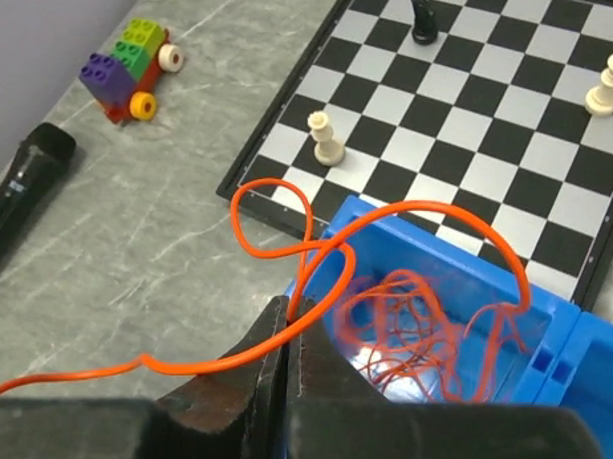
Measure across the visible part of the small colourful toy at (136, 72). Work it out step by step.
Physical size ≈ 9.7 cm
Edge pixels: (100, 104), (171, 44)
Apparent size = sqrt((171 - 100)^2 + (104 - 44)^2) = 93 px
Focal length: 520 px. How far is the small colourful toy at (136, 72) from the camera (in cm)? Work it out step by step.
Distance = focal length * physical size / apparent size = 520 * 9.7 / 93 = 54.2 cm
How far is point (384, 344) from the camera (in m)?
0.401
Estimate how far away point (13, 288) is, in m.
0.506
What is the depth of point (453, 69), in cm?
46.4
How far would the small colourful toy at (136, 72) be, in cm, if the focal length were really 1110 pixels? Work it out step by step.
Distance = focal length * physical size / apparent size = 1110 * 9.7 / 93 = 115.8 cm
